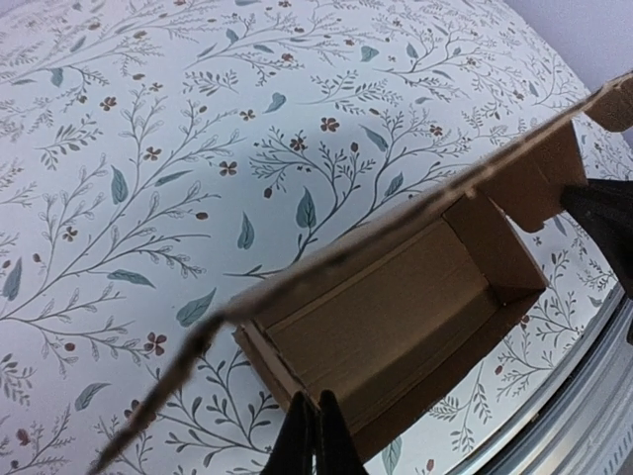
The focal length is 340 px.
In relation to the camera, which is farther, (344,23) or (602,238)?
(344,23)

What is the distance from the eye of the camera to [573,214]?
0.144 meters

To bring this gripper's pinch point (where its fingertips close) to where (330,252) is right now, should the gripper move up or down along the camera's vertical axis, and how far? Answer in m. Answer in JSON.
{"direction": "up", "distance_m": 0.039}

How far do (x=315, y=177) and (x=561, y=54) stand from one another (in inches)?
23.56

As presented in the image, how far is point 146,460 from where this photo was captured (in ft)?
0.510

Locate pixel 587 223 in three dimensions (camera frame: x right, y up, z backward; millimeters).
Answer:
(146, 5, -139)

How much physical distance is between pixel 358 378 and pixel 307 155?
6.52 inches

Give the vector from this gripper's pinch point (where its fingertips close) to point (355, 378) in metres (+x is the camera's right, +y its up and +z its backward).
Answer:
(0.026, -0.040, -0.107)

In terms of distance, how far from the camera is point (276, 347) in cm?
19.8

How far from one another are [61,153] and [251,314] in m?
0.206

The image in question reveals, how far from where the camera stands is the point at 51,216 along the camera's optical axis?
20.1 centimetres

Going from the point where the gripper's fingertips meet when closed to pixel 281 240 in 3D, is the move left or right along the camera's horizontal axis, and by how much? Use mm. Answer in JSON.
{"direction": "left", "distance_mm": 22}

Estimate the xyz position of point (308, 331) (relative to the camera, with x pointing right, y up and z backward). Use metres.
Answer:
(-0.003, -0.062, -0.205)

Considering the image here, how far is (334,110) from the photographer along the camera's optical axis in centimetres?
28.0

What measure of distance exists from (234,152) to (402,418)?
8.62 inches

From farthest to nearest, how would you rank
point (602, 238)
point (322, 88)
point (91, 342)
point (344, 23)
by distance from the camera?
point (344, 23)
point (322, 88)
point (91, 342)
point (602, 238)

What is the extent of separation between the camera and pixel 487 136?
0.308m

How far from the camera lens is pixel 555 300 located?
0.812 ft

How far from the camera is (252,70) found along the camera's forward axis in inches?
11.19

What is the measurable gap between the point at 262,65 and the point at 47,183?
0.217 metres

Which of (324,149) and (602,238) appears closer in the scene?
(602,238)

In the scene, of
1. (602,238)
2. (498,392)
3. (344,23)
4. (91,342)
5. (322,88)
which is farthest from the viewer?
(344,23)

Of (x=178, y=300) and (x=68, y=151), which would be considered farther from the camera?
(x=68, y=151)

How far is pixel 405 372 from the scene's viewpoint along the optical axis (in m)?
0.207

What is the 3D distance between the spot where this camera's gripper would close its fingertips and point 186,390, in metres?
0.123

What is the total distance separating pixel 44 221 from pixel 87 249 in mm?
51

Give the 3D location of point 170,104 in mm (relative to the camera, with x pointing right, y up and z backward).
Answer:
(-121, 109, -255)
